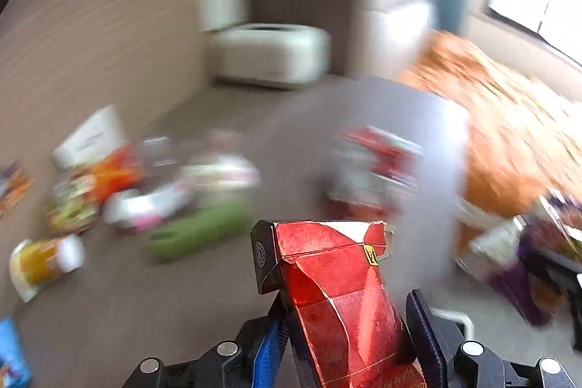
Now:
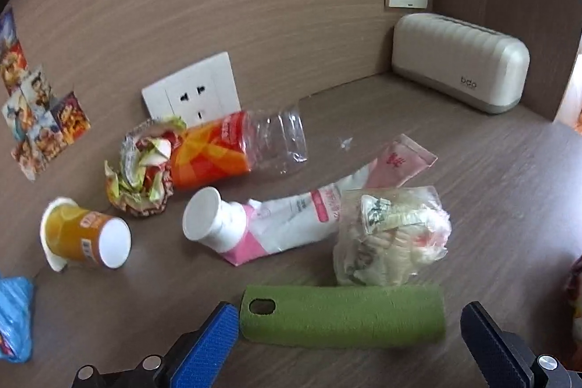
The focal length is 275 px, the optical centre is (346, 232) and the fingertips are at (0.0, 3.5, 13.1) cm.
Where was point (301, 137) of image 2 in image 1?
[169, 148]
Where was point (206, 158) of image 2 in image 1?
[116, 178]
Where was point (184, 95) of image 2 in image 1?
[89, 142]
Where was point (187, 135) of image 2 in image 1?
[97, 169]
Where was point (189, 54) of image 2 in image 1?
[87, 112]
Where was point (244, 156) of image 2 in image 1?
[138, 170]
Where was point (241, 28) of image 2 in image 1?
[110, 85]
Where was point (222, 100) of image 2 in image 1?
[114, 137]
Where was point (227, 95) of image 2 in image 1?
[118, 133]
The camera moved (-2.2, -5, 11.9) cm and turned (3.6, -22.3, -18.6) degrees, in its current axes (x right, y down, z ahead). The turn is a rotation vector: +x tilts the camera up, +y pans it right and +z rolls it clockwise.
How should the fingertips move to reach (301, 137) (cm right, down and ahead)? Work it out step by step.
In image 1: (169, 148)
Lens distortion: too large to triangulate
Depth ≈ 18.2 cm
Right of the camera ≈ -3.1 cm
Down from the camera ≈ -6.6 cm
Offset = (right, down, depth) − fingertips = (-3.1, -6.6, 18.2) − (0.0, 3.5, 13.1) = (-3.1, -10.1, 5.1) cm
Would the fingertips close on that exact spot? no
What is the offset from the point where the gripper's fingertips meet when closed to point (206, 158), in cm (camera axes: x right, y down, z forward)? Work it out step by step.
In image 1: (116, 178)
Lens distortion: too large to triangulate
Depth ≈ 16.9 cm
Right of the camera ≈ -9.8 cm
Down from the camera ≈ -5.1 cm
Offset = (right, down, depth) − fingertips = (-9.8, -5.1, 16.9) − (0.0, 3.5, 13.1) = (-9.8, -8.6, 3.8) cm
Would the fingertips close on that exact spot? no
